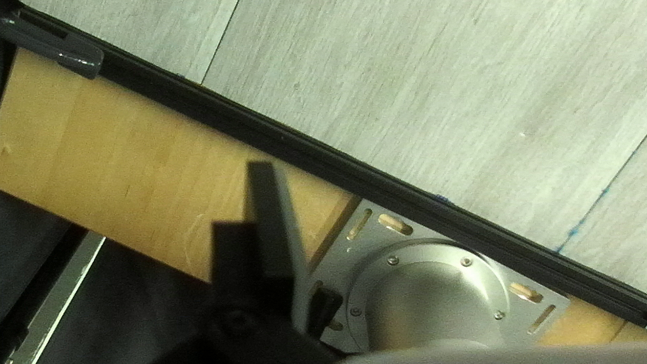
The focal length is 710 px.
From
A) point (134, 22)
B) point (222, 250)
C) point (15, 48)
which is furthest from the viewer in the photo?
point (134, 22)

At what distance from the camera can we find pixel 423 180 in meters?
0.567

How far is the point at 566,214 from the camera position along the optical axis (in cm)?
57.9

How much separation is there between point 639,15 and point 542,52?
0.207 feet

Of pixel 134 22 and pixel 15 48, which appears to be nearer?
pixel 15 48

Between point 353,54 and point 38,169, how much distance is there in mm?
242

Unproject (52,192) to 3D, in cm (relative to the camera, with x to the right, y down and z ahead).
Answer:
(-19.3, 0.7, 48.2)

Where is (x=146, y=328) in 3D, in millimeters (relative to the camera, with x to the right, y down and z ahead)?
(-174, 145, 679)

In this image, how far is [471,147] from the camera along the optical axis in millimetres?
558

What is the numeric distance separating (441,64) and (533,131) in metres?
0.085

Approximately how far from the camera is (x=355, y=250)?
58.4 centimetres

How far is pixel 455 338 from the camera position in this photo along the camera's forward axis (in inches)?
17.95

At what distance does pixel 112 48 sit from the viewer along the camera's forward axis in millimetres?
505

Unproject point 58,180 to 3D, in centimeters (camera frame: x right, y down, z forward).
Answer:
(-18.8, -0.1, 48.0)

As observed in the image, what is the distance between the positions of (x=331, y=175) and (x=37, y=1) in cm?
25.6

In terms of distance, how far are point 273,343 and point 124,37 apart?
0.457 metres

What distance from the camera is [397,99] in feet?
1.781

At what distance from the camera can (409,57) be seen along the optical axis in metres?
0.532

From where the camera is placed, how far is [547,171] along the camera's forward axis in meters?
0.566

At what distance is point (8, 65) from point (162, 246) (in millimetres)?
168

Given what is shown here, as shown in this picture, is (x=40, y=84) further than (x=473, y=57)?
No

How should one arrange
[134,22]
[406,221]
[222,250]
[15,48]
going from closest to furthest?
1. [222,250]
2. [15,48]
3. [134,22]
4. [406,221]

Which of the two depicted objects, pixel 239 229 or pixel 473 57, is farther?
pixel 473 57
